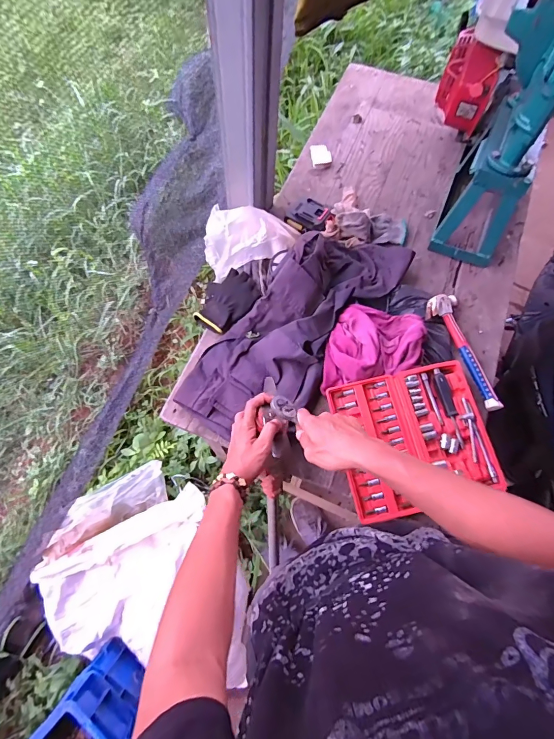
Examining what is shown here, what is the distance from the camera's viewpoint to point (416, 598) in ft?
1.02

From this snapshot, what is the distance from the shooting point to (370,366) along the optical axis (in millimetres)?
664

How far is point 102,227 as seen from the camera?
147.1 cm

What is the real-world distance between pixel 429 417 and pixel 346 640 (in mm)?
453

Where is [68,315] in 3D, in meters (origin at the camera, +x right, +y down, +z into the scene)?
(-0.755, -0.195, 1.337)

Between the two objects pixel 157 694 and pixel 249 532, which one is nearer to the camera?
pixel 157 694

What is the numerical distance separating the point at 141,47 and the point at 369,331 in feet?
7.10

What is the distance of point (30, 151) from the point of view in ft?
4.76

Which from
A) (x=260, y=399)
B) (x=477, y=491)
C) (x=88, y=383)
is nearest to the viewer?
(x=477, y=491)

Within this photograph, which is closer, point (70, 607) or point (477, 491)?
point (477, 491)

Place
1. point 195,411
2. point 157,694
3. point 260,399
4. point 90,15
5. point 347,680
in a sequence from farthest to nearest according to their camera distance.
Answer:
point 90,15 → point 195,411 → point 260,399 → point 157,694 → point 347,680

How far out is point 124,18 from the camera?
2015 mm

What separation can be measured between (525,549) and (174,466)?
1.05 meters

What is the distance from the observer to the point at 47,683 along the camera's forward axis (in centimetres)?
110.8

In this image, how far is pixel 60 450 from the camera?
1.23 metres

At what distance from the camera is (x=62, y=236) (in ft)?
4.76

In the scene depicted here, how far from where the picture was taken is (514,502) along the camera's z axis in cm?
37.3

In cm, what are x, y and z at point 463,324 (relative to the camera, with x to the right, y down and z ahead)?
(38.7, -9.4, 76.9)

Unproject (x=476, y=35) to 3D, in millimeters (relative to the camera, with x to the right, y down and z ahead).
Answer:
(406, -679, 752)

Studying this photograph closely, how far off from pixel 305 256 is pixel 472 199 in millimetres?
359

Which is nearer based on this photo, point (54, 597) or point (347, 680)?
point (347, 680)

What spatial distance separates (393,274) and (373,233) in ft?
0.45

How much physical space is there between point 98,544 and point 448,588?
44.09 inches
